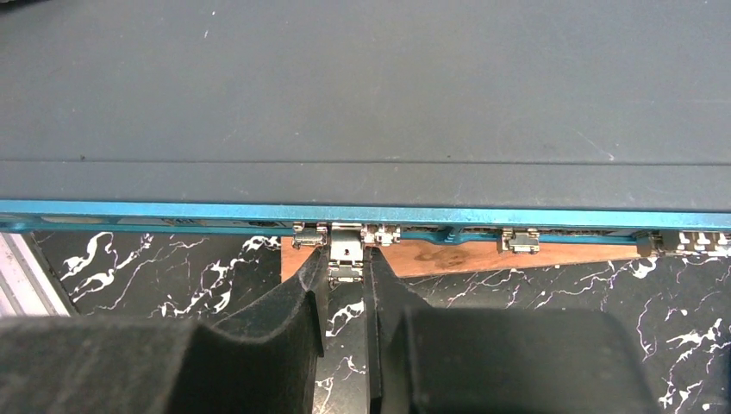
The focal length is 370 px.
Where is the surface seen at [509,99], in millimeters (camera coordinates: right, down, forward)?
(49, -38, 127)

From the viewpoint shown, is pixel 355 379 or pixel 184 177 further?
pixel 355 379

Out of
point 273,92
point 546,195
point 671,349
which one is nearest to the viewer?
point 546,195

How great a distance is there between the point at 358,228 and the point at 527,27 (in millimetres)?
96

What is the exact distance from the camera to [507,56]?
0.435ft

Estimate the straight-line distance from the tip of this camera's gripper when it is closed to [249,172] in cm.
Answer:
4.9

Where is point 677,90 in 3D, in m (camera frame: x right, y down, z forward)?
(0.103, -0.040, 0.122)

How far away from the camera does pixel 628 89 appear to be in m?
0.124

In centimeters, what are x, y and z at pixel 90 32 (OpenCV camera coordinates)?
(-11.5, -7.5, 15.5)

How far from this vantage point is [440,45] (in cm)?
13.7

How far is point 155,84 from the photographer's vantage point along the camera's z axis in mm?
144

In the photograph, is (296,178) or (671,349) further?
(671,349)

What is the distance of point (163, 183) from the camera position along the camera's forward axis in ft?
0.427

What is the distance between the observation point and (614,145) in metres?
0.119

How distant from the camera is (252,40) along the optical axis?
146mm

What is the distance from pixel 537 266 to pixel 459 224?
13.32 inches

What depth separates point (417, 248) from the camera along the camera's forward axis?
41.9 cm

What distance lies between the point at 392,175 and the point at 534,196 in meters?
0.045

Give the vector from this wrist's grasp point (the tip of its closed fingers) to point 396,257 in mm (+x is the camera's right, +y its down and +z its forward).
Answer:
(42, 35, 268)

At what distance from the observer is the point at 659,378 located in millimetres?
379

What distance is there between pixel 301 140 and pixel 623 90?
11.0 cm

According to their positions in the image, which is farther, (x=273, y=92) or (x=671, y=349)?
(x=671, y=349)

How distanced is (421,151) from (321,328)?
64 millimetres

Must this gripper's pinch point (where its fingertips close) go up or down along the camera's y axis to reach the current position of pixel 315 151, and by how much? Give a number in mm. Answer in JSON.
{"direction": "up", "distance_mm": 38}

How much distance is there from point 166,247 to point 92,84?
1.123 ft

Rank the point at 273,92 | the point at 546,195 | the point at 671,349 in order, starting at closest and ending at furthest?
the point at 546,195 → the point at 273,92 → the point at 671,349

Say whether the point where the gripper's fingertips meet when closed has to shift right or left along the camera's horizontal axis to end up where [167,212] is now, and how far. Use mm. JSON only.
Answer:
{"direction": "left", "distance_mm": 61}
